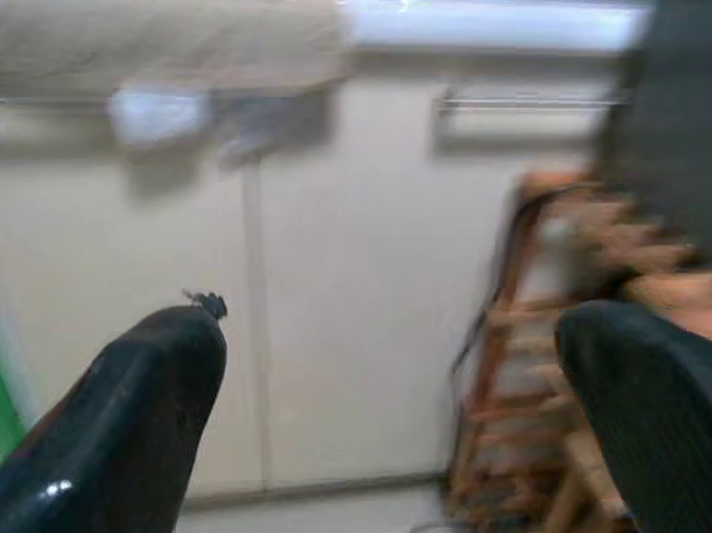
what depth is point (x=459, y=254) at
Roughly 0.641 m from the viewpoint.

What's the straight distance from point (x=105, y=205) over to point (x=269, y=504)?
I get 0.556 m.

From the camera, how far is point (x=129, y=4)?
Roughly 0.440 m.

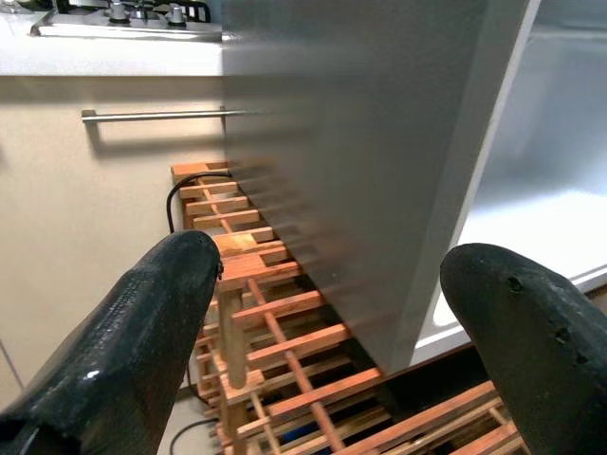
what depth is point (x=196, y=163) at
Roughly 0.594 m from the viewpoint.

What's the straight distance from point (x=17, y=103) over to point (x=40, y=155)?
I get 0.068 m.

From the camera, how far is point (x=176, y=172)?
Roughly 0.567 m.

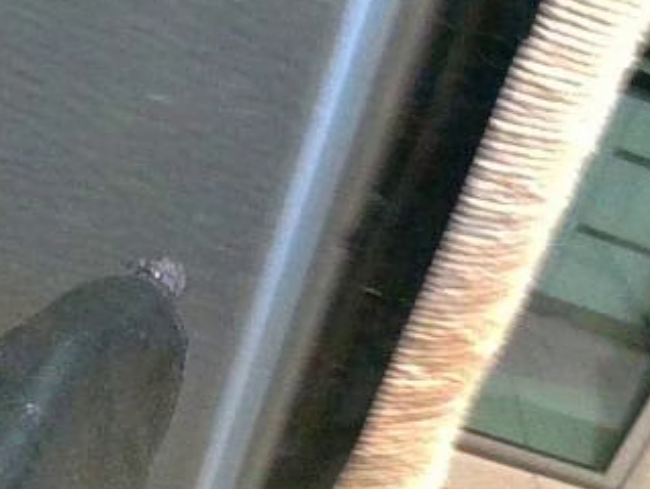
what depth is point (x=326, y=152) at
Roughly 0.125 m from the viewpoint.

What's the straight distance from point (x=88, y=459) over to point (x=397, y=287)?
I get 0.071 m.

From the camera, how far is point (x=113, y=211)?
Roughly 0.131 m.

